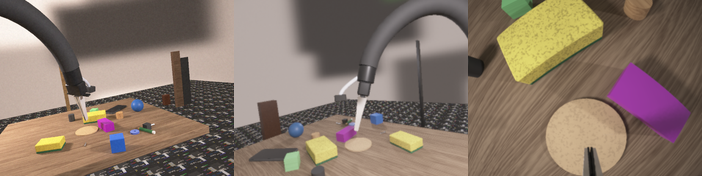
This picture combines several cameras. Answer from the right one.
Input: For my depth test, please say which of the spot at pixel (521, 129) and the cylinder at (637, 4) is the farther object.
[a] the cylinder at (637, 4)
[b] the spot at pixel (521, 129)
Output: [b]
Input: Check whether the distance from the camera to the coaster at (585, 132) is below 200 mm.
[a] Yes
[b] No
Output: [a]
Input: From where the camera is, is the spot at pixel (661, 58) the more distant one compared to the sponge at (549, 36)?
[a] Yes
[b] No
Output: [a]
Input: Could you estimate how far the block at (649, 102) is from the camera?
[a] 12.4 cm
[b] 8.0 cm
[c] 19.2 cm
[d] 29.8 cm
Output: [a]
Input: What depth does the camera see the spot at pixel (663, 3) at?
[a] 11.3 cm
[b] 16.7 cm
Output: [b]
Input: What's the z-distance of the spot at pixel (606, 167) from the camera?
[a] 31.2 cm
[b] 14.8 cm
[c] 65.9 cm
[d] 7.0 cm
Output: [b]
